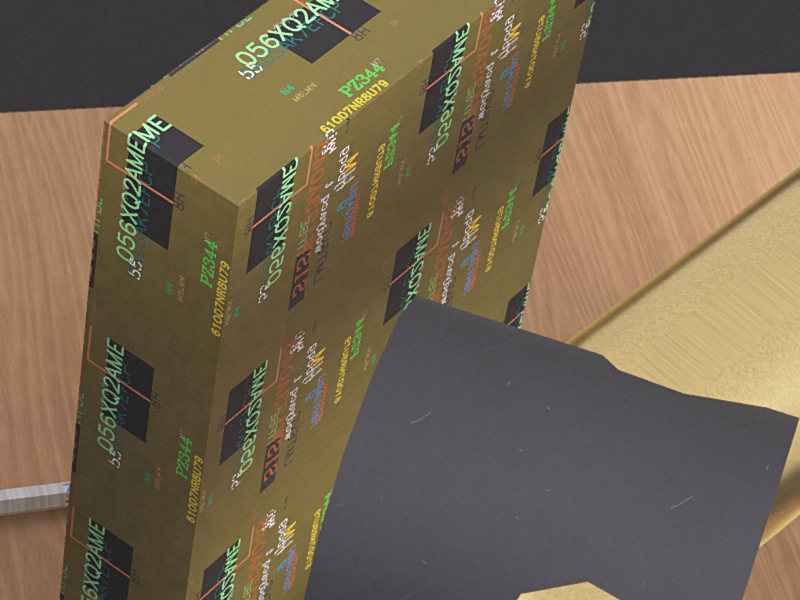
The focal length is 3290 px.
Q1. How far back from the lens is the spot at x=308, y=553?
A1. The spot at x=308, y=553 sits about 118.7 centimetres away.

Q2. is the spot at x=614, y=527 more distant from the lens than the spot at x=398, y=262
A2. No.

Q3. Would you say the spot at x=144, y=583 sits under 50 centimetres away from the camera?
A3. No.

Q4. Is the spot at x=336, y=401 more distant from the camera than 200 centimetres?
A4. No.

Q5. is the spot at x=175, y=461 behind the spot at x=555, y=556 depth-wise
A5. Yes.

